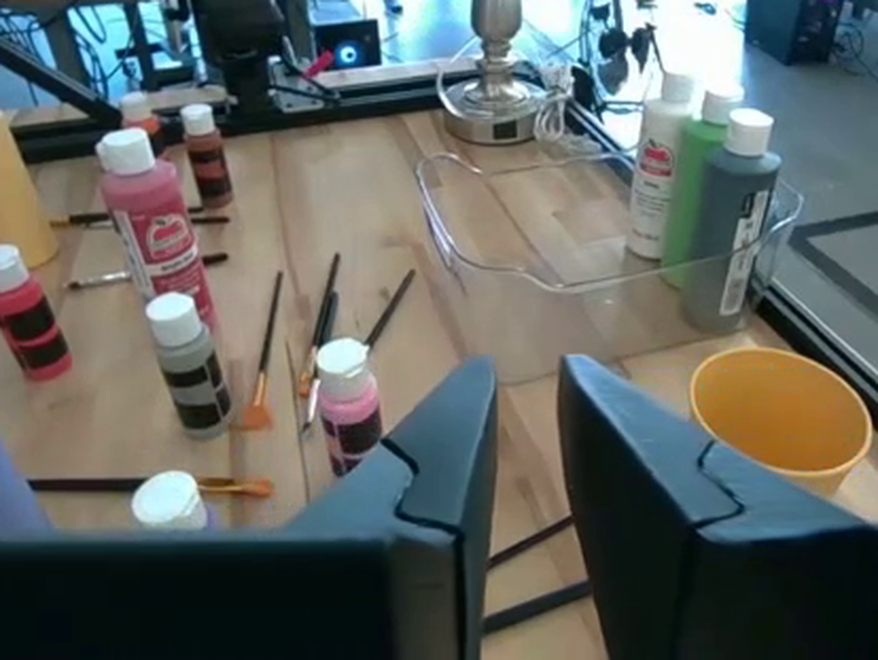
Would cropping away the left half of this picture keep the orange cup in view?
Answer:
yes
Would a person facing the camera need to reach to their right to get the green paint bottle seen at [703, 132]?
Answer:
no
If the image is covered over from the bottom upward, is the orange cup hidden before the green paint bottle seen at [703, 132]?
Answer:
yes
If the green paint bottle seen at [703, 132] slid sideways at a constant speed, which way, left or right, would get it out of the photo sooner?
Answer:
right
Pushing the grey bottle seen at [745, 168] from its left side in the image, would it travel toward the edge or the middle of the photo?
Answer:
the edge
